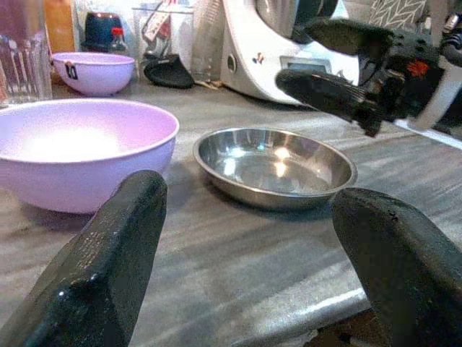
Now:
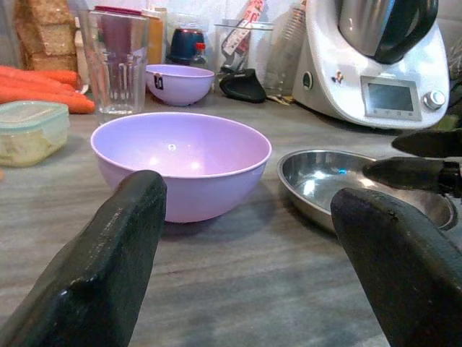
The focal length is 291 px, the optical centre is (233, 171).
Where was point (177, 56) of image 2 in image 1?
[94, 43]
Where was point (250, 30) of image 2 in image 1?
[169, 14]
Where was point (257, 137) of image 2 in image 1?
[167, 119]
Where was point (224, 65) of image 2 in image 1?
[146, 51]
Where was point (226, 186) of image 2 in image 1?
[127, 168]
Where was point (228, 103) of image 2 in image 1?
[154, 91]
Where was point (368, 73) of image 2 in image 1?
[287, 53]
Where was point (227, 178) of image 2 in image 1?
[126, 160]
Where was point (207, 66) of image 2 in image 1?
[128, 52]
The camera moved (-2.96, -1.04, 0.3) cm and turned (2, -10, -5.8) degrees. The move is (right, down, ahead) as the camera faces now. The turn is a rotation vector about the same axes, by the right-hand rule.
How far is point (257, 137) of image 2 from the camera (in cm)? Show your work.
In image 1: (167, 119)
Lens distortion: small
With the camera's turn undone = (167, 119) rotated by (-2, 10, 5.8) degrees = (224, 127)
Shift in x = 224 − 257 = -33 px
Pixels from centre = 224 − 233 = -9 px
Depth = (focal length × move right − pixels from centre × move ahead) ÷ shift = (291 × (-2.96) − (-9) × 0.3) ÷ (-33) = (-861.36 − (-2.7)) ÷ (-33) = -858.66 ÷ (-33) = 26.0 cm
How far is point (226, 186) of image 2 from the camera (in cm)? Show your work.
In image 1: (127, 168)
Lens distortion: small
With the camera's turn undone = (127, 168) rotated by (-2, 10, 5.8) degrees = (182, 170)
Shift in x = 182 − 226 = -44 px
Pixels from centre = 182 − 233 = -51 px
Depth = (focal length × move right − pixels from centre × move ahead) ÷ shift = (291 × (-2.96) − (-51) × 0.3) ÷ (-44) = (-861.36 − (-15.3)) ÷ (-44) = -846.06 ÷ (-44) = 19.2 cm
